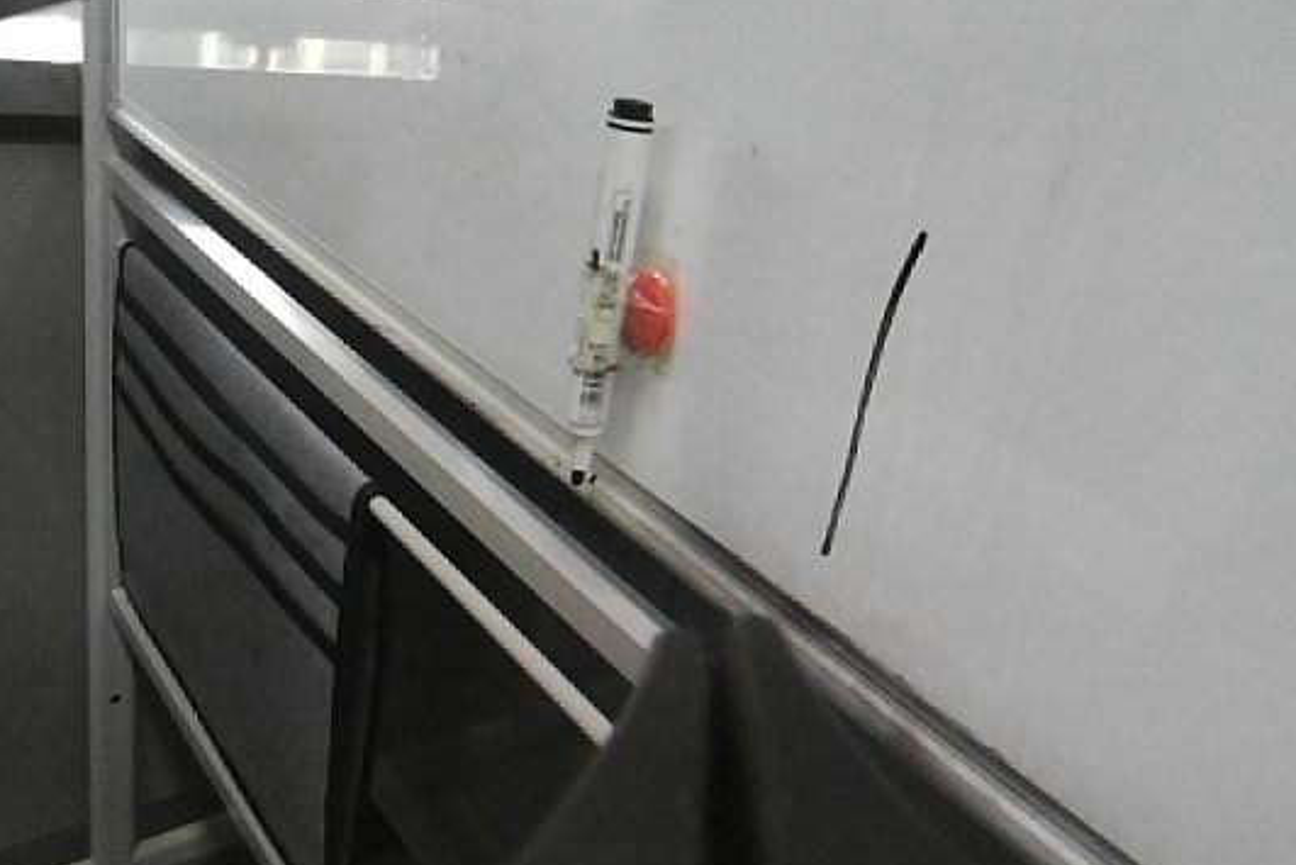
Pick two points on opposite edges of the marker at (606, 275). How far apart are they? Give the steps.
Physical size ≈ 13.4 cm
Endpoints: (575, 483), (633, 100)
Size in the image = √((633 - 575)² + (483 - 100)²) = 387 px
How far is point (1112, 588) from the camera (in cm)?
28.7
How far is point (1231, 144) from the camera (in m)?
0.254
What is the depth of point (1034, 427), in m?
0.298
